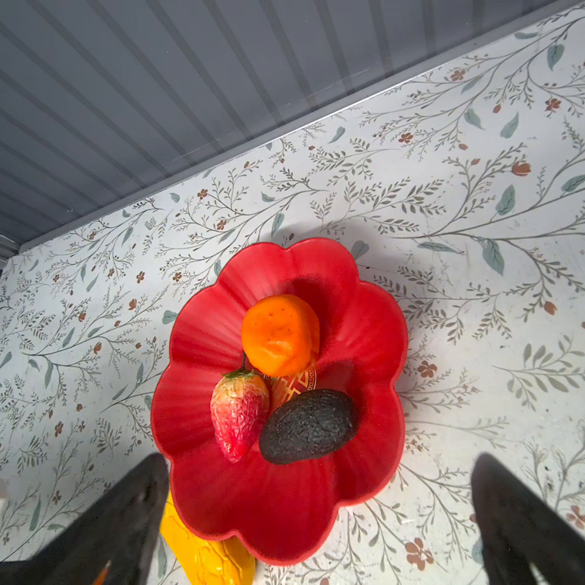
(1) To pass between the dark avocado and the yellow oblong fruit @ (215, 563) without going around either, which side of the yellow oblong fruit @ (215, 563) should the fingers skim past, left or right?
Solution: right
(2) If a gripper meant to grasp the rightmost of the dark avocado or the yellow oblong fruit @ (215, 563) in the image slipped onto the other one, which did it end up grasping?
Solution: the yellow oblong fruit
